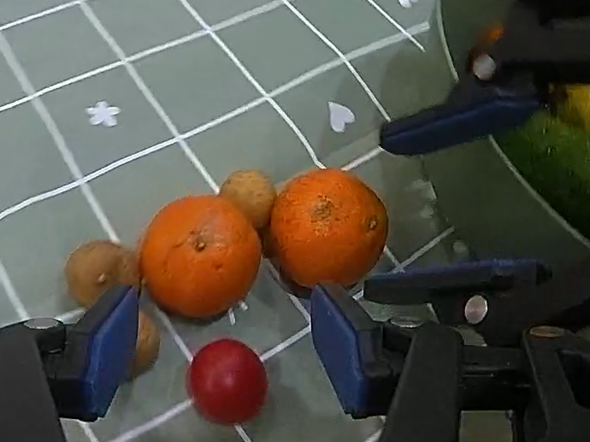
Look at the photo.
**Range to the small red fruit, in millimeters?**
200 mm

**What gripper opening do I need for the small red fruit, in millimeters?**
27 mm

